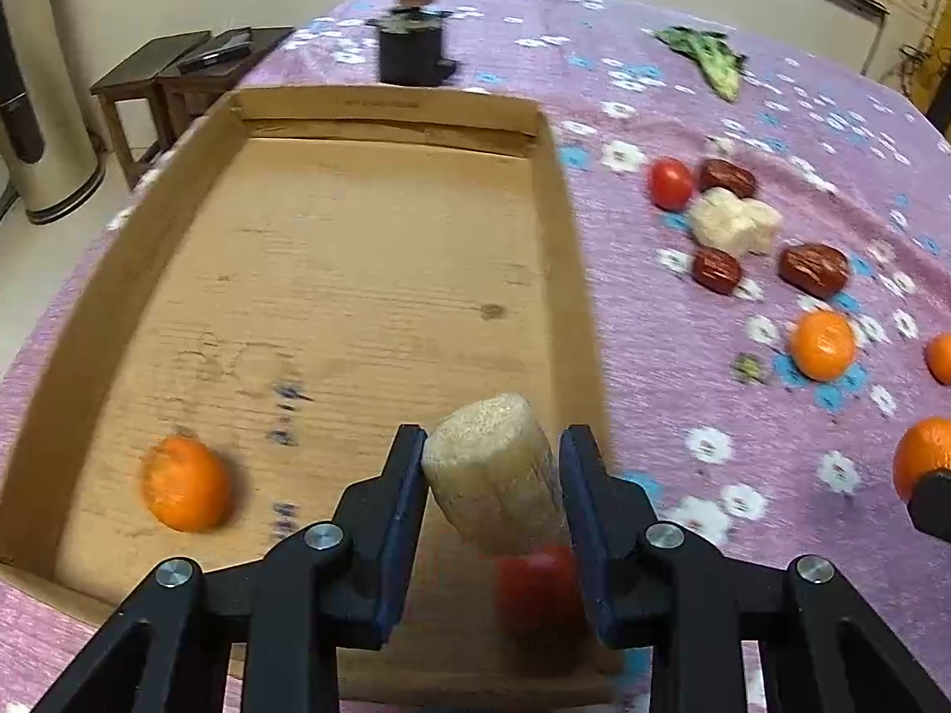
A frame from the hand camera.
Say which is nearer to the lens: the cardboard tray or the beige cylindrical chunk at (x=487, y=461). Answer in a sentence. It's the beige cylindrical chunk.
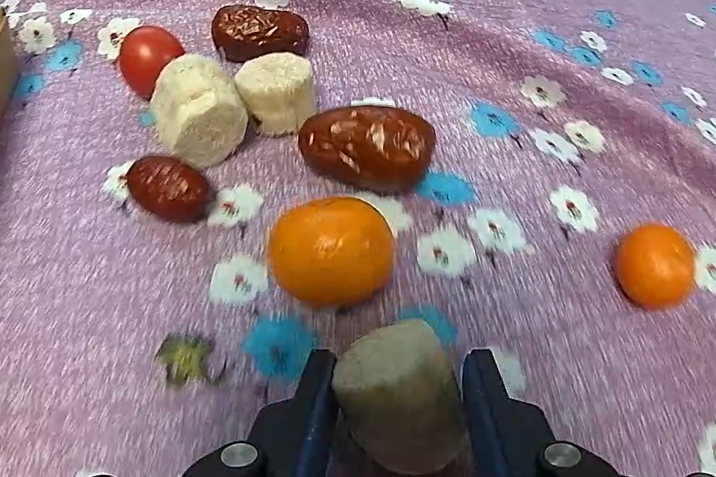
Say which is nearer to the lens: the beige cylindrical chunk at (x=394, y=384) or the red tomato at (x=146, y=48). Answer in a sentence. It's the beige cylindrical chunk.
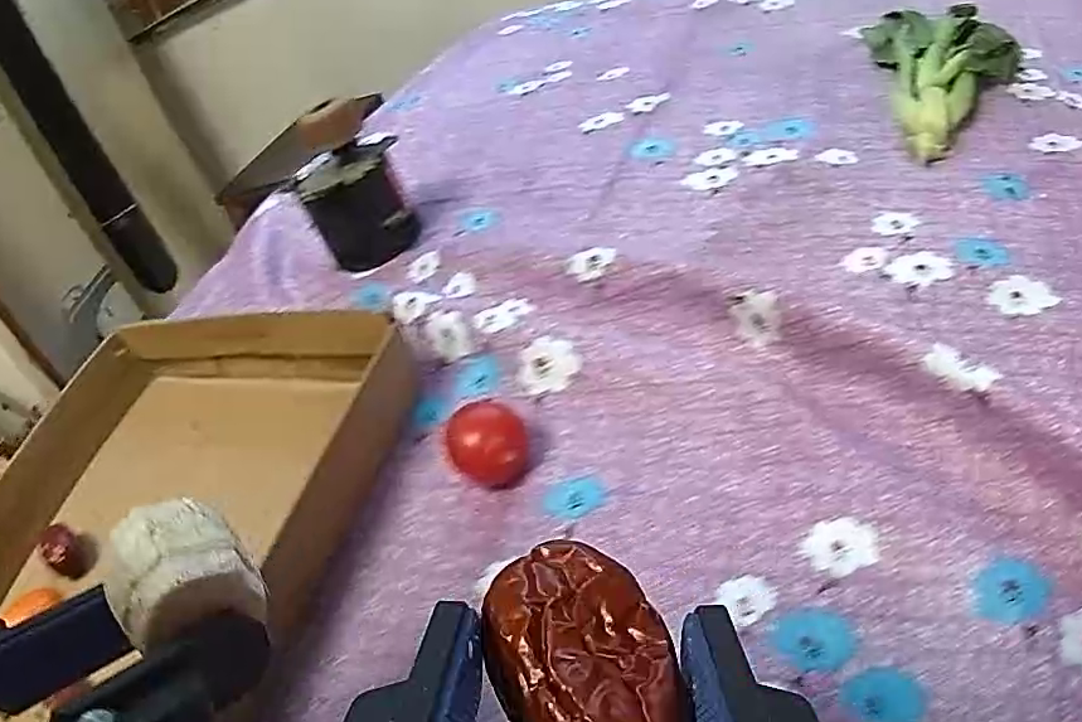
Say which is nearer to the lens: the green leafy vegetable or the cherry tomato at (x=481, y=436). Answer in a sentence. It's the cherry tomato.
